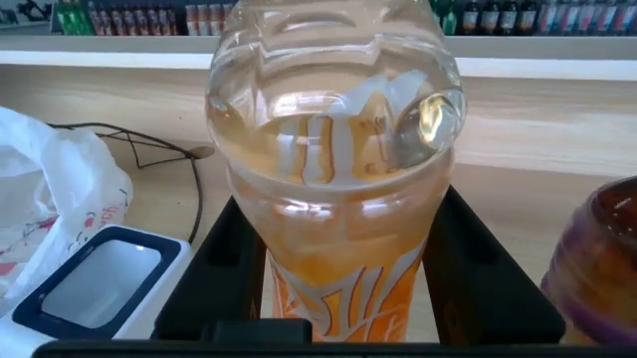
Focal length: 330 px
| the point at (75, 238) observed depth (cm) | 32.8 |
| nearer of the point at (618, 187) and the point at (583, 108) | point at (618, 187) |
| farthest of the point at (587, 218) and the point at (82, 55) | point at (82, 55) |
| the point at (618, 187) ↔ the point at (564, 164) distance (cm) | 41.4 |
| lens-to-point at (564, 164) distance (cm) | 44.9 |
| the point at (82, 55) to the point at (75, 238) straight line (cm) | 26.2 |
